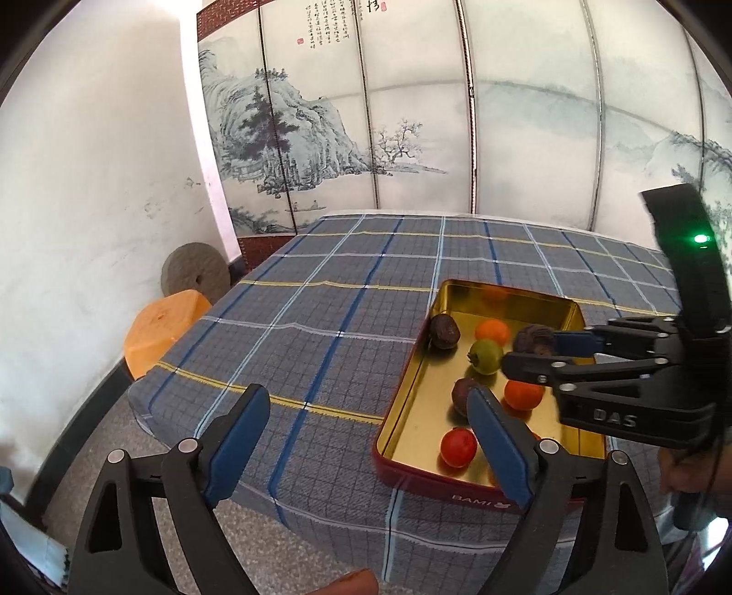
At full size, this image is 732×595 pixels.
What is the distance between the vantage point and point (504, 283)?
0.399 m

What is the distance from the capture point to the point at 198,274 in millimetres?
1413

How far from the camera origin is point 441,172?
0.971 m

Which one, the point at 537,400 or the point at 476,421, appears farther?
the point at 537,400

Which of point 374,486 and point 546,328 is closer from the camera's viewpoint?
point 546,328

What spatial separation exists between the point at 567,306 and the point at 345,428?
0.930 ft

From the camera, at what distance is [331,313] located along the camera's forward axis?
0.382 m

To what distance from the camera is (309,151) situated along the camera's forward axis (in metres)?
1.199

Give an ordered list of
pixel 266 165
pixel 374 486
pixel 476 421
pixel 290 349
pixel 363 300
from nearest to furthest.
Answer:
pixel 476 421 → pixel 374 486 → pixel 290 349 → pixel 363 300 → pixel 266 165

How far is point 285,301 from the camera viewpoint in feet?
1.376

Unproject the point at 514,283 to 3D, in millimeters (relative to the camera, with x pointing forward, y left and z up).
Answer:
(398, -231, 43)

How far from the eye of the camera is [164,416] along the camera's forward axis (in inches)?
9.91

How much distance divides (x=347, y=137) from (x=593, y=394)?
1.334 m

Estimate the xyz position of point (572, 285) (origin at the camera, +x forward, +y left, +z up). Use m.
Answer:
(0.376, -0.340, 0.041)

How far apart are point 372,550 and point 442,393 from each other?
164mm

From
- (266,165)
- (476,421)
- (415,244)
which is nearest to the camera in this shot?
(476,421)

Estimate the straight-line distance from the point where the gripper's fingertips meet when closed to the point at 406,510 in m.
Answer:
0.125

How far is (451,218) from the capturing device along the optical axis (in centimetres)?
65.2

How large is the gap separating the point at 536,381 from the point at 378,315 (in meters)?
0.245

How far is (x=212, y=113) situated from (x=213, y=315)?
151.3 centimetres

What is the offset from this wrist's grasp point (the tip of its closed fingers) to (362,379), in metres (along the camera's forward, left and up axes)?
(0.153, 0.005, -0.037)

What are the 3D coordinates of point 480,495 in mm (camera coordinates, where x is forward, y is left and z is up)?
(144, -74, -121)

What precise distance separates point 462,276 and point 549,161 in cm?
74.7

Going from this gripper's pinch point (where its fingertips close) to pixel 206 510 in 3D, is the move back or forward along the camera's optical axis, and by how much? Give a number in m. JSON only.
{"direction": "back", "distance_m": 0.085}

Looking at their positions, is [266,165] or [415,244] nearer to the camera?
[415,244]

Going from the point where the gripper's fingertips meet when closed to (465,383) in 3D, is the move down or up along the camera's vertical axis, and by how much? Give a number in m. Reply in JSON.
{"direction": "down", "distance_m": 0.029}

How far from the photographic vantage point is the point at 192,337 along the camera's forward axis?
0.367m
